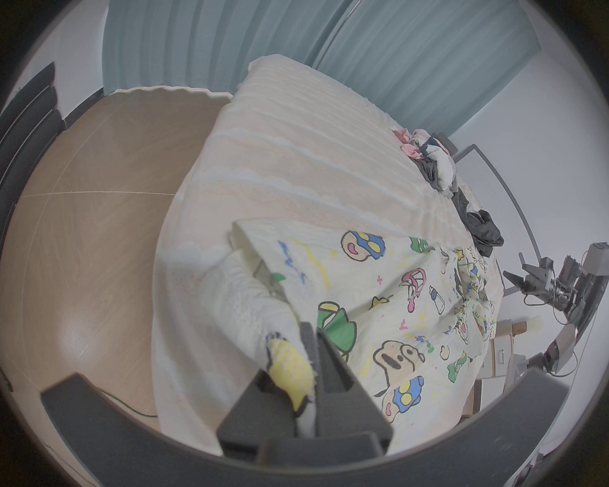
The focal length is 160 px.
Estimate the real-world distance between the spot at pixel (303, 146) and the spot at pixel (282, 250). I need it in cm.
16.8
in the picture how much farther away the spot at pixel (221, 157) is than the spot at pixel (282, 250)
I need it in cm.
4.7
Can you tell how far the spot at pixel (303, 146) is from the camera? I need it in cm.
19.8
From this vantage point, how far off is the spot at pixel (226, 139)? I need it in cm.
15.7
